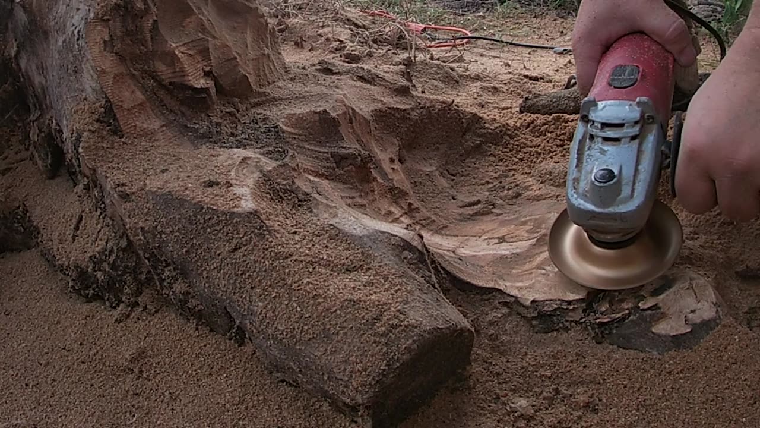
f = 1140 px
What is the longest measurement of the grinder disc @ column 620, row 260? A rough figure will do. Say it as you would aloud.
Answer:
Eleven centimetres
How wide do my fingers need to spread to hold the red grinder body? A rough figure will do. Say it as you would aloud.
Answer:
Seven centimetres
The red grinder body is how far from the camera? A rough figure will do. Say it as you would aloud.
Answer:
One hundred two centimetres
